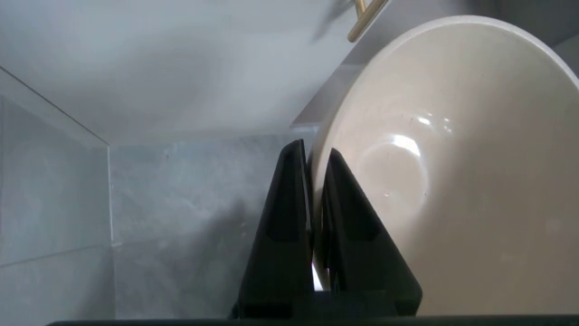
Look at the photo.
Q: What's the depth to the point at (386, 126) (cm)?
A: 15.6 cm from the camera.
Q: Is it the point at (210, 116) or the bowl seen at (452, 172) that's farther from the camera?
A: The point at (210, 116) is further.
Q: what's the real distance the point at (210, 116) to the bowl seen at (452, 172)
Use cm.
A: Somewhere around 44.4 cm.
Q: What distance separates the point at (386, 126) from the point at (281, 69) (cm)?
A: Approximately 27.2 cm.
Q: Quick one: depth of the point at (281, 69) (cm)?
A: 39.7 cm.
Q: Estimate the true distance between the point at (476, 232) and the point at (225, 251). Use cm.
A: The distance is about 67.0 cm.
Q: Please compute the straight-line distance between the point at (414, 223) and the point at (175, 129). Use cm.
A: approx 51.6 cm
